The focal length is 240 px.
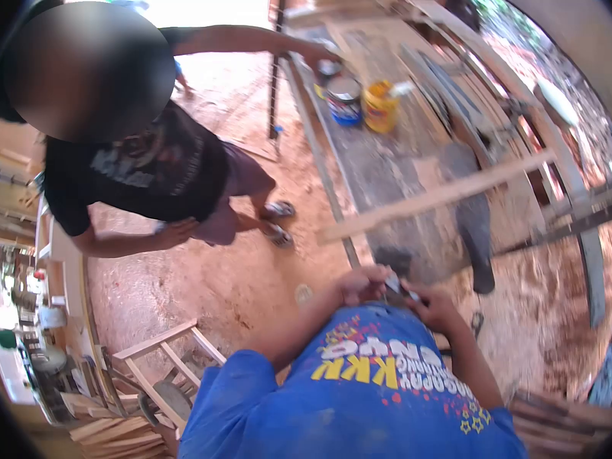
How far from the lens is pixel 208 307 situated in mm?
1506

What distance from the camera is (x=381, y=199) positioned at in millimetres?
600

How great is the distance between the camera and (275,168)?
1.61 m

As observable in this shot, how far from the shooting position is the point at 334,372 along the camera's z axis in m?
0.24

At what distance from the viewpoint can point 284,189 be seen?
156.2 centimetres

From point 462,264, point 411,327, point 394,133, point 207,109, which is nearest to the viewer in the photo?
point 411,327

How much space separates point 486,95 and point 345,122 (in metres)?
0.59

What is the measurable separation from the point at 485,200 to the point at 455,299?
101.6cm

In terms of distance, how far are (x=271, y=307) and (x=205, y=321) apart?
0.52m

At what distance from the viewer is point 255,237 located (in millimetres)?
1493

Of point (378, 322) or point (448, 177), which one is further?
point (448, 177)

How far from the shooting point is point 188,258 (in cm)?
157.7

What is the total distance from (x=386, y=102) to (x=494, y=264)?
1379 mm

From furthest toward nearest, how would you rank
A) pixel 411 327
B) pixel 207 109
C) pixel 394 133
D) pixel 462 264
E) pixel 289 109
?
pixel 207 109 > pixel 289 109 > pixel 394 133 > pixel 462 264 > pixel 411 327

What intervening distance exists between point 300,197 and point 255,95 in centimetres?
106.2

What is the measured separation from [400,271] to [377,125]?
0.42 m

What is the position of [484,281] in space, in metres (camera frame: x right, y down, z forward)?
(0.450, 0.137, 0.459)

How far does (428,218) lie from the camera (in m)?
0.57

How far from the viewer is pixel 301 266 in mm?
1414

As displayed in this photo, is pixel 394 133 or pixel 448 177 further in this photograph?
pixel 394 133

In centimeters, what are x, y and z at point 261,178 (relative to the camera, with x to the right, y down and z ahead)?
(-18.7, -21.2, 96.1)

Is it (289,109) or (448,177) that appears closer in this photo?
(448,177)

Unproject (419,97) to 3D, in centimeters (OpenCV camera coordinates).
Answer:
(38.2, -44.9, 64.2)
